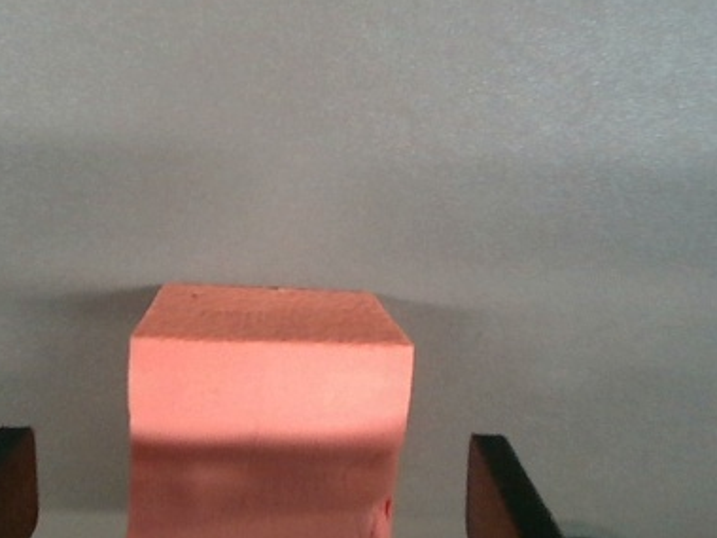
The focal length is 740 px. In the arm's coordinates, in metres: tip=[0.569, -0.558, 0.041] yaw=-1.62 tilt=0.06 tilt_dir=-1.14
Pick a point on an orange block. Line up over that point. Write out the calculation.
Orange block: pixel (265, 455)
Going straight down, the gripper lands at: (253, 475)
Gap right in the picture ≈ 0.004 m
Gap up in the picture ≈ 0.010 m
Picture right, in the arm's axes = (cos(yaw), sin(yaw)) = (cos(-1.62), sin(-1.62)) = (-0.049, -0.999)
Picture up, in the arm's axes = (-sin(yaw), cos(yaw)) = (0.999, -0.049)
Move = gap right * picture right + gap up * picture up = 0.004 * (-0.049, -0.999) + 0.010 * (0.999, -0.049) = (0.010, -0.004) m
Target = tip + move = (0.569, -0.558) + (0.010, -0.004) = (0.579, -0.562) m
Distance to move = sqrt(0.010^2 + (-0.004)^2) = 0.011 m
Lined up before moving (within 0.02 m)? 0.011 < 0.02, so yes
